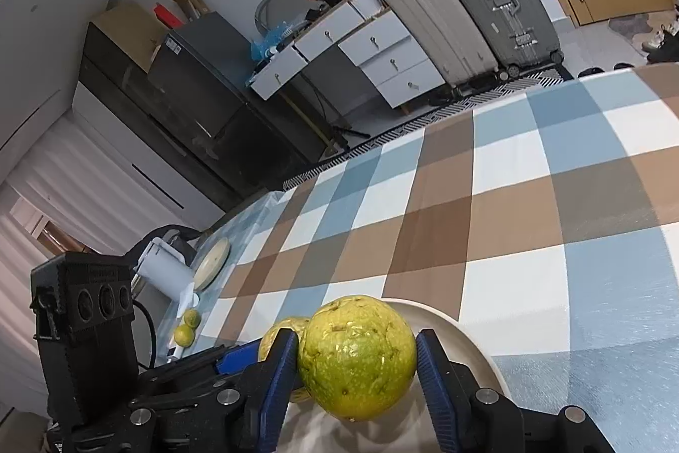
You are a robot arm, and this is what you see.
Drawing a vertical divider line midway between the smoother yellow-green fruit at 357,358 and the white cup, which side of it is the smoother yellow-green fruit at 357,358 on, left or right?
Right.
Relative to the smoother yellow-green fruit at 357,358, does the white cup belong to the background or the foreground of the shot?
The background.
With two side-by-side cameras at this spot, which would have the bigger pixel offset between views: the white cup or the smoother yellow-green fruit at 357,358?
The smoother yellow-green fruit.
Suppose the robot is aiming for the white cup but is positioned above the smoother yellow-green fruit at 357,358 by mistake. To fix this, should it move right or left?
Left.
